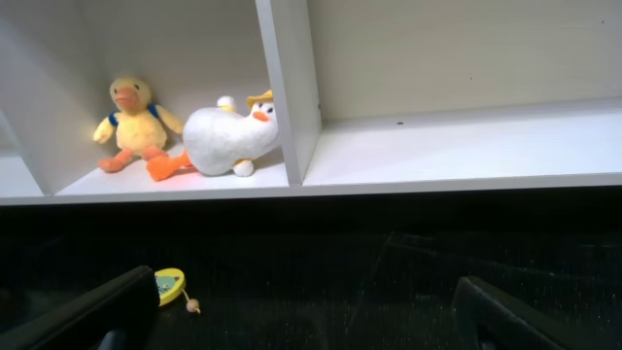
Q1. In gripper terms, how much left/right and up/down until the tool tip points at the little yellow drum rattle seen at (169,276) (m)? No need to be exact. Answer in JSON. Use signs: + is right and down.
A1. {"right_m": -0.16, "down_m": 0.18}

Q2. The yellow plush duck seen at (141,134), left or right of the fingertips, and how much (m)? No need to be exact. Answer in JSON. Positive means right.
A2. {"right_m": -0.24}

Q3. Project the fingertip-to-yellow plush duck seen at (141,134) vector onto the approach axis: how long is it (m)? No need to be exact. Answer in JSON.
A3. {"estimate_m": 0.33}

